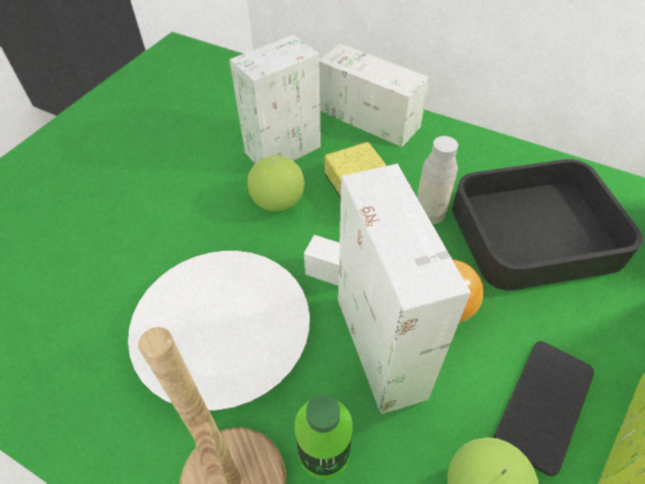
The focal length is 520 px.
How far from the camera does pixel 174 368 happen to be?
29.6 cm

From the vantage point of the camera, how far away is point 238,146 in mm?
842

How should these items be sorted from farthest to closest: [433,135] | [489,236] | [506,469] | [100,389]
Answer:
[433,135] → [489,236] → [100,389] → [506,469]

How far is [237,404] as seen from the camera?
1.809 feet

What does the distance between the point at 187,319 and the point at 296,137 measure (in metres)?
0.323

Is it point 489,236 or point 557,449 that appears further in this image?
point 489,236

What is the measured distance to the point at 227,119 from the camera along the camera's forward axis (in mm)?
887

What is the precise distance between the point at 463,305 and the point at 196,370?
12.99 inches

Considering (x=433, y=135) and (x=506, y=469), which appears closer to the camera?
(x=506, y=469)

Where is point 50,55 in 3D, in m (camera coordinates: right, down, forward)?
(-1.076, -0.737, 2.042)

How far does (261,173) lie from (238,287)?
0.521 feet

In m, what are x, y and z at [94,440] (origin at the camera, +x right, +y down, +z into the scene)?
(-0.244, 0.212, 0.551)

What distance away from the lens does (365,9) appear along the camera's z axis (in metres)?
1.136

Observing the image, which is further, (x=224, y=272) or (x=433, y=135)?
(x=433, y=135)

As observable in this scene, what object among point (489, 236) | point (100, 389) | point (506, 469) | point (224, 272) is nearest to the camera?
point (506, 469)

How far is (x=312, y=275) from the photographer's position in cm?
67.8

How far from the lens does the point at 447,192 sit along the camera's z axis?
68.9 centimetres

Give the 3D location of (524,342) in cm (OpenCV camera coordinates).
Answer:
(24.2, 12.0, 61.8)

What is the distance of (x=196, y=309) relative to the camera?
646 mm

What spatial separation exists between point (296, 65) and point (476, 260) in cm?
35.7

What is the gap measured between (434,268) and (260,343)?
27.7cm

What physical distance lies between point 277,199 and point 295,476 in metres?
0.350

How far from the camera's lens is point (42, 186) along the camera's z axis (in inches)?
31.10
